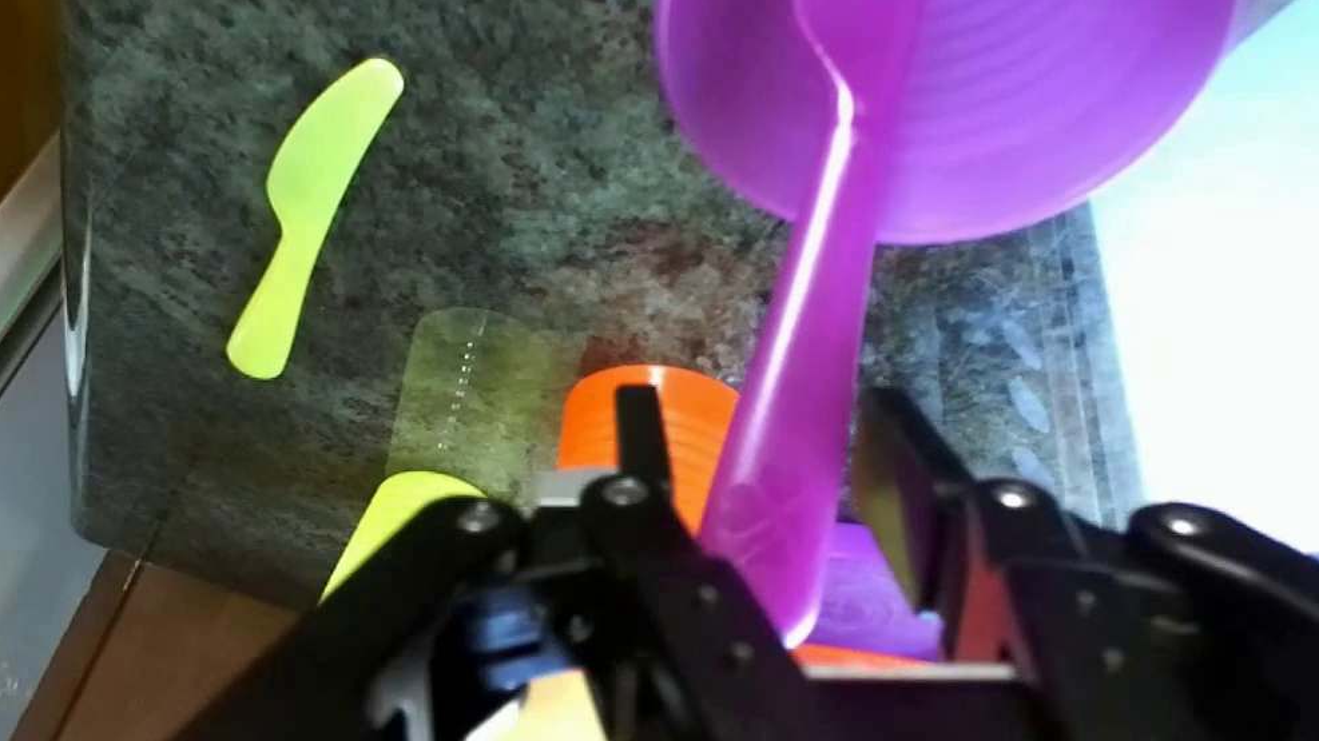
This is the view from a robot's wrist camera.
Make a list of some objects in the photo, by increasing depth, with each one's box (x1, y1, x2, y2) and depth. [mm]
1. yellow-green plastic object: [226, 59, 404, 379], 296 mm
2. orange cup: [559, 364, 738, 533], 341 mm
3. purple plastic object: [809, 523, 942, 661], 457 mm

